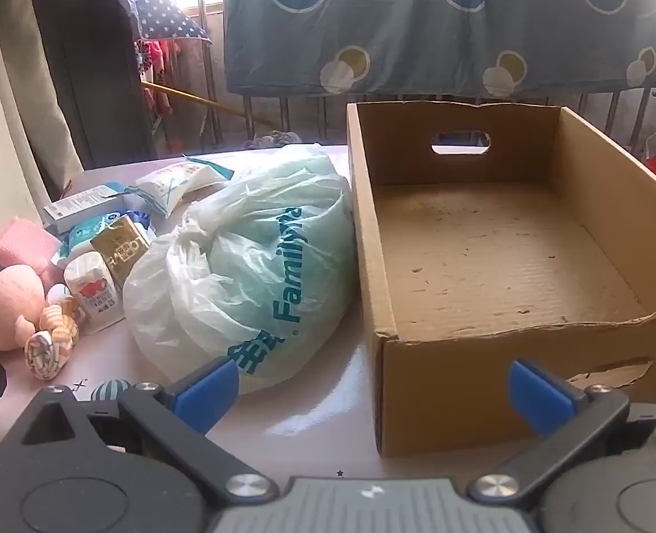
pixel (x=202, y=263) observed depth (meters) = 0.4
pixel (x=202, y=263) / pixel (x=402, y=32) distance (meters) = 1.3
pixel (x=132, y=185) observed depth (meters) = 0.6
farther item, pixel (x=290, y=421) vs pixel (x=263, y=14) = pixel (x=263, y=14)
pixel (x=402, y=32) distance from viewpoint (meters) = 1.3
